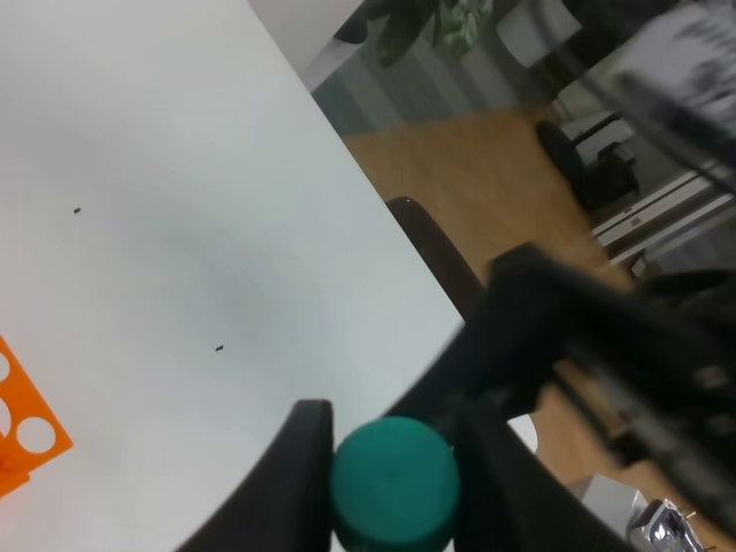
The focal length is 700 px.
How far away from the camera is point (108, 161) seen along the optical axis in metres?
0.495

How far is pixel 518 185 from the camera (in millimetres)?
3075

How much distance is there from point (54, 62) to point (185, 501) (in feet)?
1.064

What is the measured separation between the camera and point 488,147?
3.039 m

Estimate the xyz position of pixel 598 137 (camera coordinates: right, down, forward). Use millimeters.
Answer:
(1307, -755, 3954)

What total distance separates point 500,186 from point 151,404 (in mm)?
2647

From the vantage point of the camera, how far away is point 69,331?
0.412 m

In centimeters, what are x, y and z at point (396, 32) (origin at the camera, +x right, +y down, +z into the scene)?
(6.1, -47.6, 140.0)

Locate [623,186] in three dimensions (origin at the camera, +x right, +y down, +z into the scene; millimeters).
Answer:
(1397, -460, 3810)

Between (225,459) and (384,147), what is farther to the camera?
(384,147)

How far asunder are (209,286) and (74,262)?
94 mm

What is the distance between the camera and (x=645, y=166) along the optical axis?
148.92 inches

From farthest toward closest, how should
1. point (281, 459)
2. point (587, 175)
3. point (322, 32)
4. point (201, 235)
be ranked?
1. point (587, 175)
2. point (322, 32)
3. point (201, 235)
4. point (281, 459)

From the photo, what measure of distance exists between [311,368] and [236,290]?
0.080 metres

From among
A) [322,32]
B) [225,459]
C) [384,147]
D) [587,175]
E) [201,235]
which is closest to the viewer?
[225,459]

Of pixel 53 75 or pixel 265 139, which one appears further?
pixel 265 139

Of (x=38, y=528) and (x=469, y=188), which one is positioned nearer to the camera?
(x=38, y=528)

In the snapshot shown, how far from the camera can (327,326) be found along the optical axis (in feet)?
1.815

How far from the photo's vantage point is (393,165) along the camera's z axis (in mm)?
2410

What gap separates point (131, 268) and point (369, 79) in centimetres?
224.6

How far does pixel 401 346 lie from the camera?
0.599m

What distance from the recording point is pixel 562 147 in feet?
12.253

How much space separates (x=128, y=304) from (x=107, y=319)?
1.8 cm
